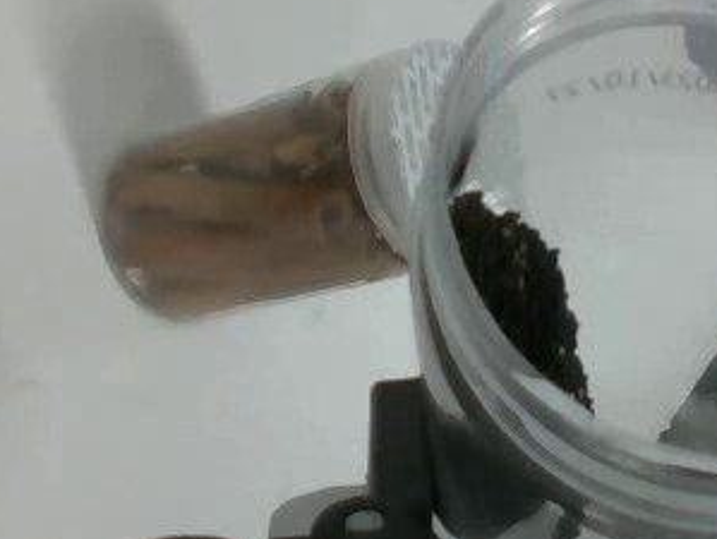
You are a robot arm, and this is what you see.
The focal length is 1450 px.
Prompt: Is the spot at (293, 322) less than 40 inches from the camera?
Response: Yes.

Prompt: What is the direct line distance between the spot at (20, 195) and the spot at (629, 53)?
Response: About 11.4 inches.

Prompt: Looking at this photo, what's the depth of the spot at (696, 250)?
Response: About 7.3 inches.

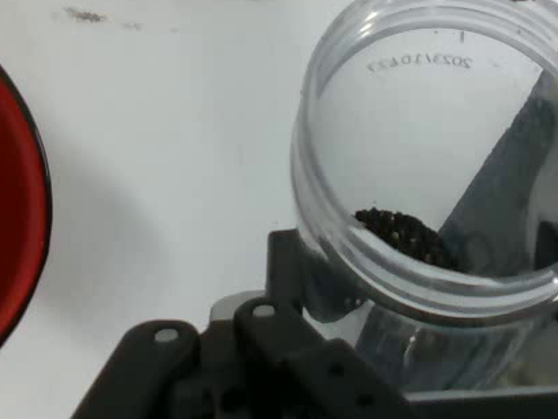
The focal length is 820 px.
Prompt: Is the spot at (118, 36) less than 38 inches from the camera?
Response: Yes.

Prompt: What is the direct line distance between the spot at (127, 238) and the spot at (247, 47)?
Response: About 5.3 inches.

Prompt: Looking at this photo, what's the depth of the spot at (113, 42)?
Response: About 15.8 inches.

